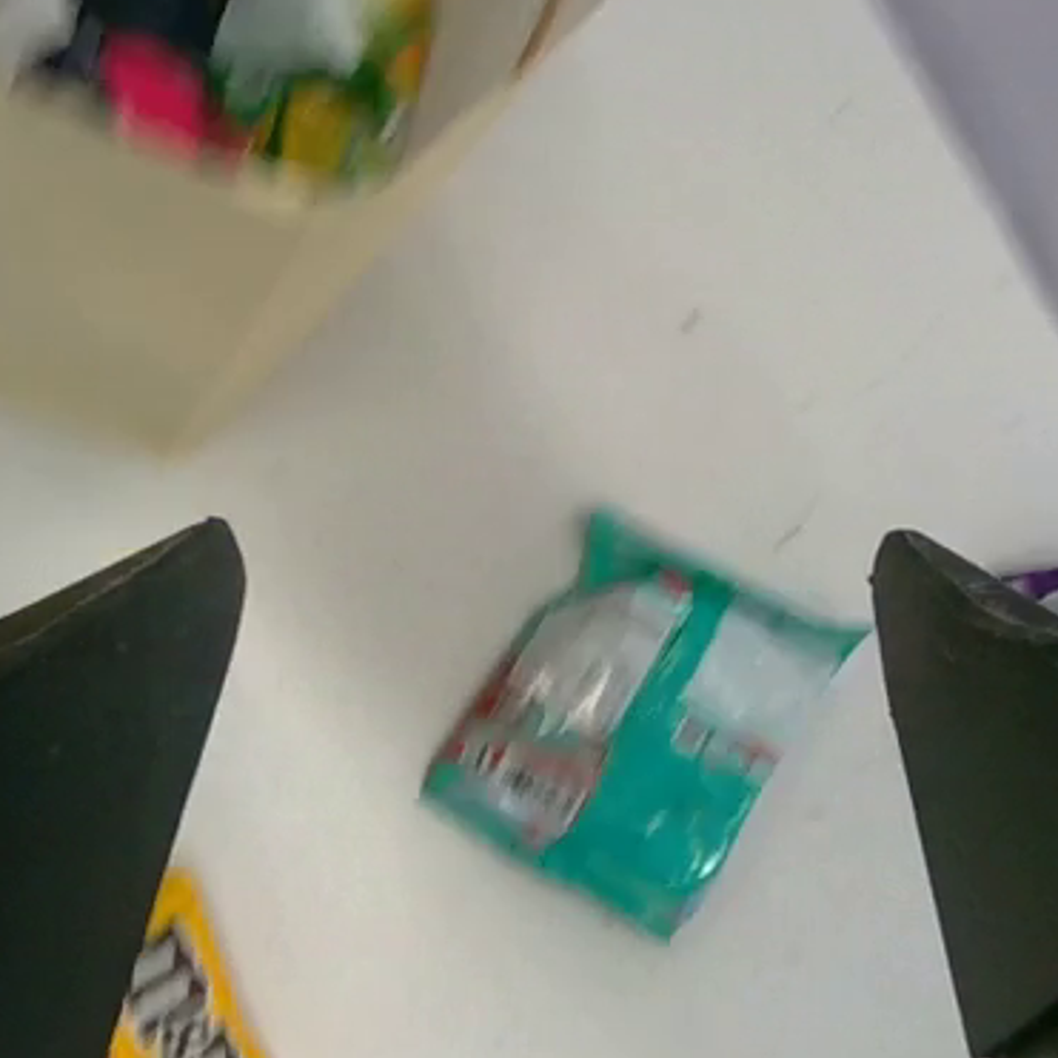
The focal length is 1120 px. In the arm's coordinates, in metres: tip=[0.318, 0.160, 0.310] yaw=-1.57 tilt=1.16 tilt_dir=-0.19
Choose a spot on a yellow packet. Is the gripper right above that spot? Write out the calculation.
Yellow packet: at (186, 1039)
Going straight down, the gripper lands at: (260, 643)
Offset right in the picture ~ -0.017 m
Offset up in the picture ~ -0.131 m
Picture right, in the arm's axes = (cos(yaw), sin(yaw)) = (cos(-1.57), sin(-1.57)) = (0.001, -1.000)
Picture up, in the arm's axes = (-sin(yaw), cos(yaw)) = (1.000, 0.001)
Move = offset right * picture right + offset up * picture up = -0.017 * (0.001, -1.000) + (-0.131) * (1.000, 0.001) = (-0.131, 0.017) m
New position = tip + move = (0.318, 0.160) + (-0.131, 0.017) = (0.187, 0.177) m
Length of the move = sqrt((-0.131)**2 + 0.017**2) = 0.132 m
Lined up (within 0.02 m)? 0.132 >= 0.02, so no
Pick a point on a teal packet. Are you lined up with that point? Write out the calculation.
Teal packet: at (617, 751)
Going straight down, the gripper lands at: (260, 643)
Offset right in the picture ~ 0.138 m
Offset up in the picture ~ -0.040 m
Picture right, in the arm's axes = (cos(yaw), sin(yaw)) = (cos(-1.57), sin(-1.57)) = (0.001, -1.000)
Picture up, in the arm's axes = (-sin(yaw), cos(yaw)) = (1.000, 0.001)
Move = offset right * picture right + offset up * picture up = 0.138 * (0.001, -1.000) + (-0.040) * (1.000, 0.001) = (-0.040, -0.138) m
New position = tip + move = (0.318, 0.160) + (-0.040, -0.138) = (0.278, 0.022) m
Length of the move = sqrt((-0.040)**2 + (-0.138)**2) = 0.144 m
Lined up (within 0.02 m)? 0.144 >= 0.02, so no
